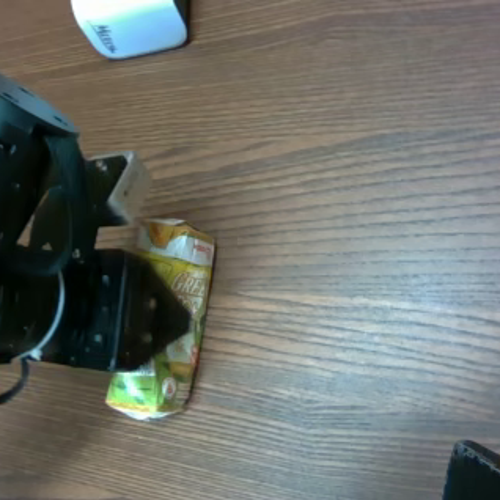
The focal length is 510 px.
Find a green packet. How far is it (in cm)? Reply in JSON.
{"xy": [148, 390], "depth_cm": 34.1}
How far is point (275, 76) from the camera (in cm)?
40.7
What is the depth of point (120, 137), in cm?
45.4
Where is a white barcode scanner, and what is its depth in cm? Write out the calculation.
Pixel: (131, 29)
Edges: (82, 29), (186, 29)
Size in pixels = 186 - 82 = 104 px
Real size ≈ 8.9 cm
Distance = focal length · real size / size in pixels = 510 · 8.9 / 104 = 43.6 cm
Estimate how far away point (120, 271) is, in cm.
27.2
